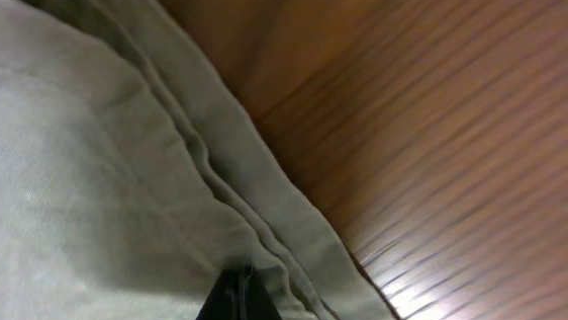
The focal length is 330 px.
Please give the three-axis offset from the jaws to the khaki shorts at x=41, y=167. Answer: Move the gripper 5.8 cm to the left, 3.4 cm up and 1.5 cm forward.
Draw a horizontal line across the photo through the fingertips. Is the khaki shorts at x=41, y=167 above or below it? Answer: In the photo, the khaki shorts at x=41, y=167 is above the fingertips.
